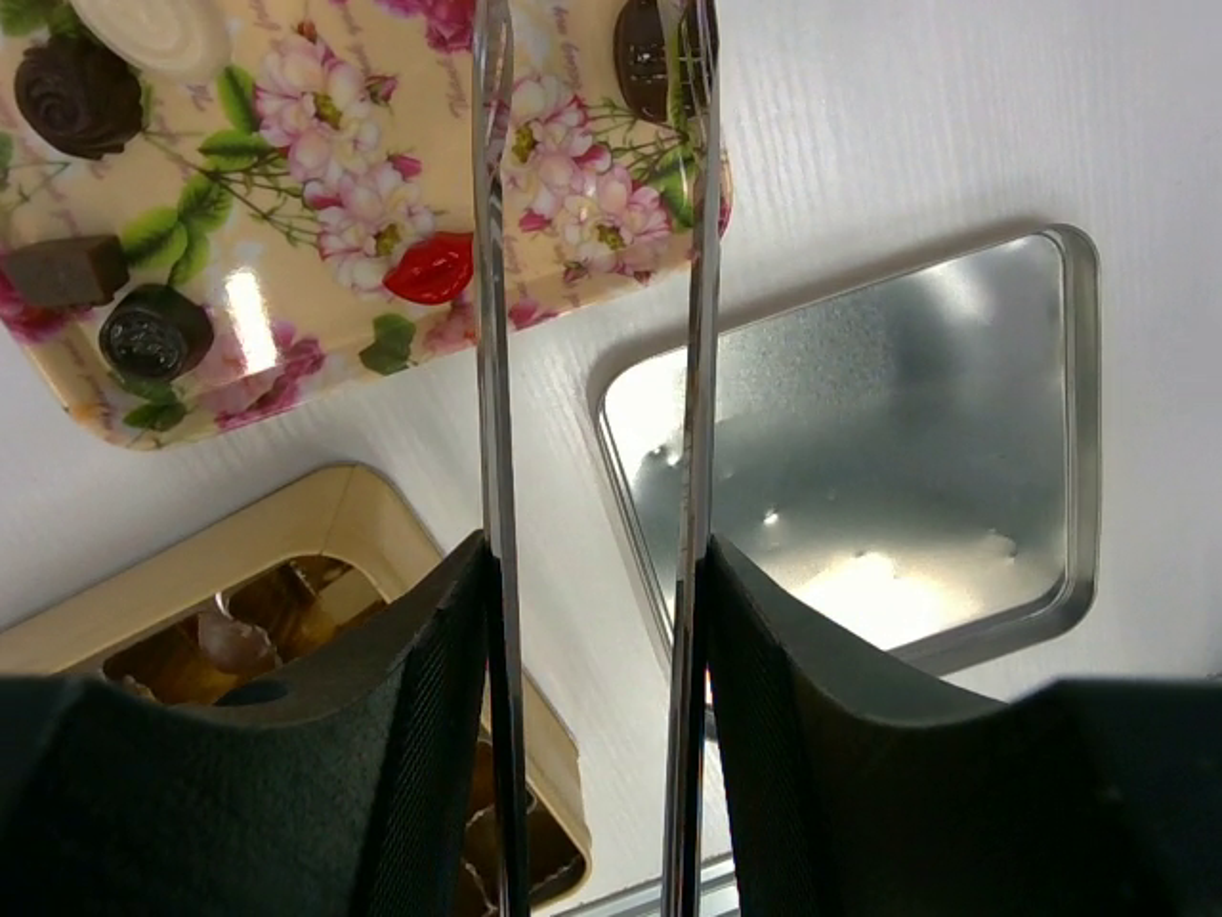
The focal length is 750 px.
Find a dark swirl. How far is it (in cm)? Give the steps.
Location: (79, 94)
Edges: (39, 135), (117, 56)
Apparent span = sqrt((117 - 39)^2 + (135 - 56)^2) = 111 px
True span ≈ 2.9 cm
Depth = focal length * true span / apparent span = 750 * 2.9 / 111 = 19.6 cm
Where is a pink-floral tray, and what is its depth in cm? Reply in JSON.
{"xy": [277, 182], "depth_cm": 21.7}
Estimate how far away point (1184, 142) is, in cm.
25.7
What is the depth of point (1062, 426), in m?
0.298
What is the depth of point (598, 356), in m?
0.257
